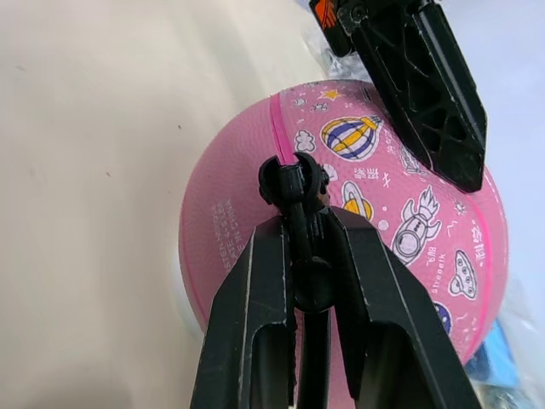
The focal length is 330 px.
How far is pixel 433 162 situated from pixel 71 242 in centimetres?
17.2

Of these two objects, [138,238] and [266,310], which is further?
[138,238]

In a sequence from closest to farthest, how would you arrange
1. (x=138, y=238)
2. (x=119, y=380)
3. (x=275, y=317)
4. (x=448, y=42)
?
(x=275, y=317) < (x=448, y=42) < (x=119, y=380) < (x=138, y=238)

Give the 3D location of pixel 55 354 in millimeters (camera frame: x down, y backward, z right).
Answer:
(64, -142, -92)

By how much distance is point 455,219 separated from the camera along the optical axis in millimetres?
119

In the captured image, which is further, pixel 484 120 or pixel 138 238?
pixel 138 238

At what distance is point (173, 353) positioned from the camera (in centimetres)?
17.7

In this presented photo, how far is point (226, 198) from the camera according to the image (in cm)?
12.1

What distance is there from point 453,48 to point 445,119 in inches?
0.93

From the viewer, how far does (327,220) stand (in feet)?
0.296

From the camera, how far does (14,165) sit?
16.7 centimetres

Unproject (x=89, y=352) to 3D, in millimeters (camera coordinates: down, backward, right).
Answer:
(68, -151, -82)

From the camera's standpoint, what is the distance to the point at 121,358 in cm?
15.8

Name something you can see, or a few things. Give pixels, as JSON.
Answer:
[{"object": "needle", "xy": [293, 184]}, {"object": "hose", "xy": [312, 359]}]

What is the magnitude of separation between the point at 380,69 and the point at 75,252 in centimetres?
16.4

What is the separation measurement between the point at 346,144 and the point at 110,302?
138mm

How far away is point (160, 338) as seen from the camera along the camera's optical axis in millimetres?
176

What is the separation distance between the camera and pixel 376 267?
67mm
